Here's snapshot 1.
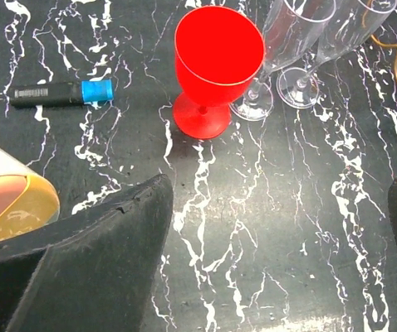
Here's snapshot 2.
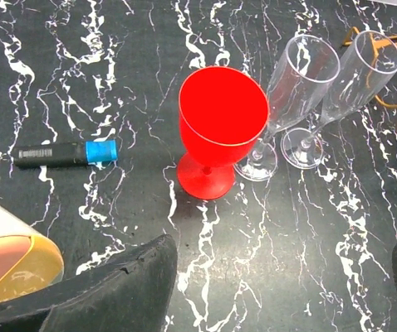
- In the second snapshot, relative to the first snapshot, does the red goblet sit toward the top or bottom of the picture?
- bottom
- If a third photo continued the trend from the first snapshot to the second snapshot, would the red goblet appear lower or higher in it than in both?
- lower
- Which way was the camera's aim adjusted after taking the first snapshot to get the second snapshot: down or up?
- up
